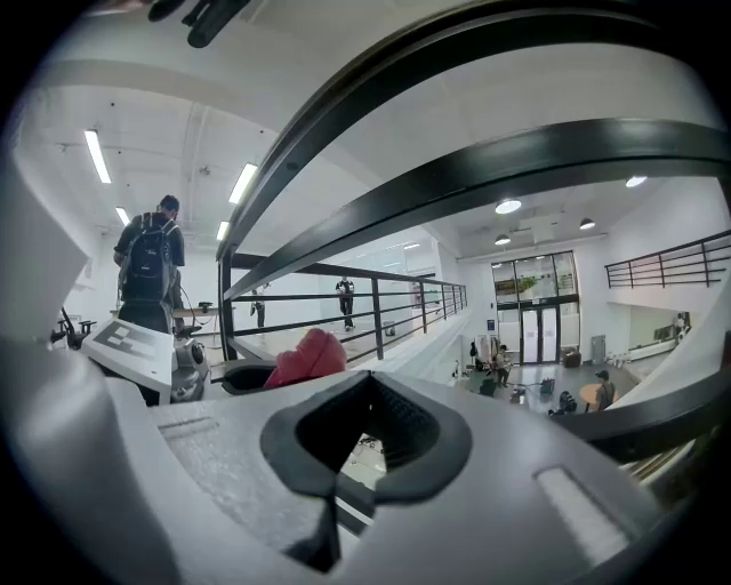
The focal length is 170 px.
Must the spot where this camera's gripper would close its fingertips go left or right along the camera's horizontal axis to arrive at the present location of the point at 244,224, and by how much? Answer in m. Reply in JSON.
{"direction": "left", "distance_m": 0.349}

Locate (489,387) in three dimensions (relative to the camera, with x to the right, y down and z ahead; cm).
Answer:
(277.2, 235.3, 326.7)

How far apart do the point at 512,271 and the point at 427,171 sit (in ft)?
25.093

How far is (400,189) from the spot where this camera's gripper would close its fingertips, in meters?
0.140

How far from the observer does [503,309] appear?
5717 mm

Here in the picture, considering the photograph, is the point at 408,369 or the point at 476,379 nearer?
the point at 408,369

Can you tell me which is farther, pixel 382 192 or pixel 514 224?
pixel 514 224

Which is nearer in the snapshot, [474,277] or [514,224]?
[514,224]

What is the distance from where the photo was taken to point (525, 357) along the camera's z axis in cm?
509.4

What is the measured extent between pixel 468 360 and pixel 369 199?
7754 millimetres

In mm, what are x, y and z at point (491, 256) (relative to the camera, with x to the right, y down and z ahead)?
(4492, -1170, 5656)

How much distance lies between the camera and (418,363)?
1.669 m

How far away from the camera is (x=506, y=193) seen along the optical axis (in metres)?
0.123

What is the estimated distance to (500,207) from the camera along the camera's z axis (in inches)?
99.20

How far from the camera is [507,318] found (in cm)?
560.5

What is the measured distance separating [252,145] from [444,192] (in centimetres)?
375.4

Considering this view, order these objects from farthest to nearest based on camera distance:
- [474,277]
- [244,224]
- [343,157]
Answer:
[474,277]
[343,157]
[244,224]

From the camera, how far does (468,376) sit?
5.562 metres

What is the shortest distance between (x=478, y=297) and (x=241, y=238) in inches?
287.51

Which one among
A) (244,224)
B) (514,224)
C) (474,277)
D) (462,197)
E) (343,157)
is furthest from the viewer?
(474,277)

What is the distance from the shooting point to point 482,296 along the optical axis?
6041 millimetres

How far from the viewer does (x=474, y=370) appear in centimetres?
585.8

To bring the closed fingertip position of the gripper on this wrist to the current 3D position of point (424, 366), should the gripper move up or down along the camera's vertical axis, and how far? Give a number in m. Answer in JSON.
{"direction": "down", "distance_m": 0.839}

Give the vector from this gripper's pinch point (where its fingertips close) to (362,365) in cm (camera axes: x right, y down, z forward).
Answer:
(-7.1, 64.7, 138.2)

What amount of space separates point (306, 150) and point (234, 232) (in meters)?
0.384

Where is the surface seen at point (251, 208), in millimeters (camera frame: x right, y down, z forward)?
(-288, -191, 347)

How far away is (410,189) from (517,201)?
11.606 ft
